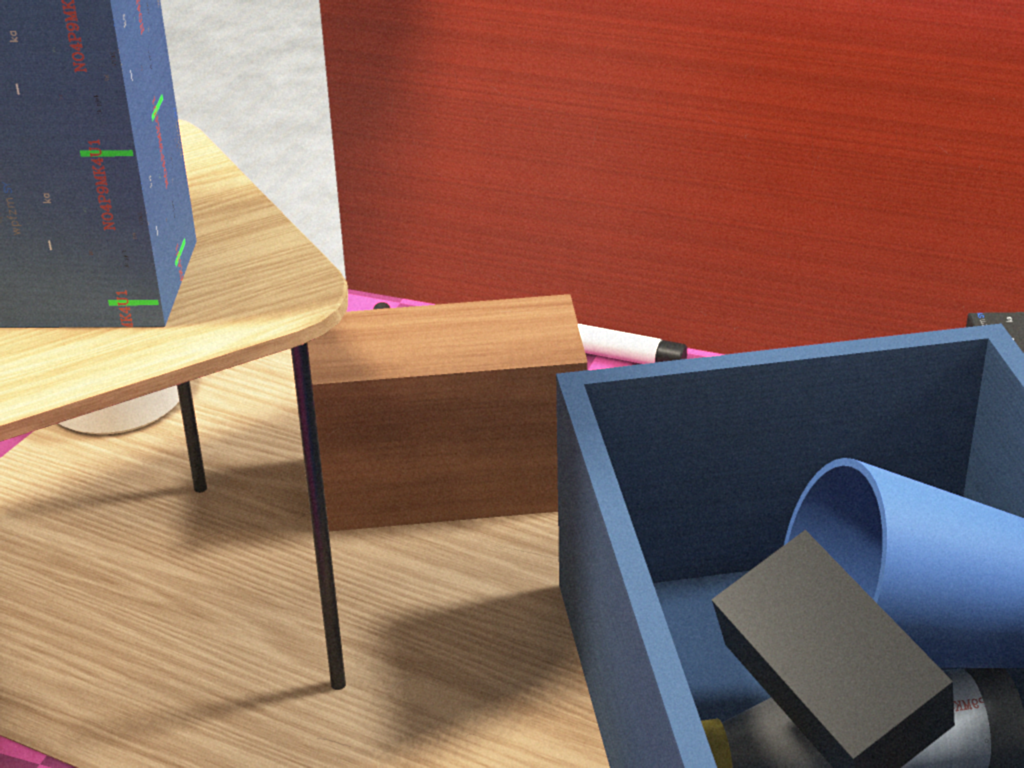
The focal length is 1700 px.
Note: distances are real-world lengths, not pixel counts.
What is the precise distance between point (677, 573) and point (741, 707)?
0.085 m

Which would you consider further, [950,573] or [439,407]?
[439,407]

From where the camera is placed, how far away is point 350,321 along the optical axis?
0.829 meters

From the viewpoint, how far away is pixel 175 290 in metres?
0.634

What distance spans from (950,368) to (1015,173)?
429 millimetres

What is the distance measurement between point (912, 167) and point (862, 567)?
522 mm

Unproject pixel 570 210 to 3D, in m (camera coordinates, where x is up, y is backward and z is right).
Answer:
(0.129, -1.270, 0.044)

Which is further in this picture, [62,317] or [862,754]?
[62,317]

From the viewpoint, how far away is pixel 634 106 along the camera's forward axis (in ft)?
3.949

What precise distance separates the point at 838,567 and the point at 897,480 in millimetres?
63

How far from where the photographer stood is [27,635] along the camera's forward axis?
2.555 ft

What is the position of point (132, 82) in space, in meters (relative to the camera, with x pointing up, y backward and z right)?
(0.102, -0.574, -0.128)

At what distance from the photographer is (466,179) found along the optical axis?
1.287 meters

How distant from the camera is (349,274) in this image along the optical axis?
1.377 m

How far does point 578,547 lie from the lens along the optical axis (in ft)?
2.367

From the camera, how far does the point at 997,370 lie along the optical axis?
0.737 meters

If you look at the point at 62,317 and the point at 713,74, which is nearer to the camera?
the point at 62,317
